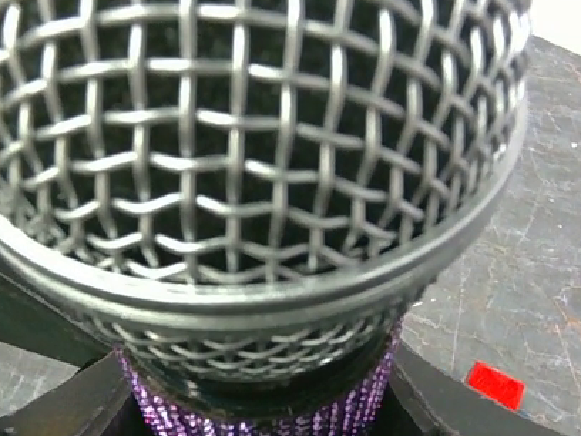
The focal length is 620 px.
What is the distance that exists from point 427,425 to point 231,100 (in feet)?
0.173

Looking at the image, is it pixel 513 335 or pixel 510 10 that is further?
pixel 513 335

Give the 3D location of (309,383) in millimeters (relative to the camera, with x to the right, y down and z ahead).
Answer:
(2, 21, 78)

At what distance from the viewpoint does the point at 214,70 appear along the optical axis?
49 millimetres

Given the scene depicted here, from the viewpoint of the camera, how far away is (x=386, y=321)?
66mm

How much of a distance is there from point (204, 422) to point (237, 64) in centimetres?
5.2

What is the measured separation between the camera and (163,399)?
0.261 ft

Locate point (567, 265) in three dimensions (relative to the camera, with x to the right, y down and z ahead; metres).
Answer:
(0.216, 0.038, 0.484)

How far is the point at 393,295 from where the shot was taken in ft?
0.199

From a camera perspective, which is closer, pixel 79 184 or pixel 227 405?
pixel 79 184

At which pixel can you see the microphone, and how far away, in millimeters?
[227, 93], 50 millimeters

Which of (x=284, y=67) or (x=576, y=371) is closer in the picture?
(x=284, y=67)

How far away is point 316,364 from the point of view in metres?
0.068

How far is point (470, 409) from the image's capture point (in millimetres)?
86

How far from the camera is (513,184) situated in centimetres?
52.8

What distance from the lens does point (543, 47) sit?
25.15 inches

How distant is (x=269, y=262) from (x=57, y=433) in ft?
0.131
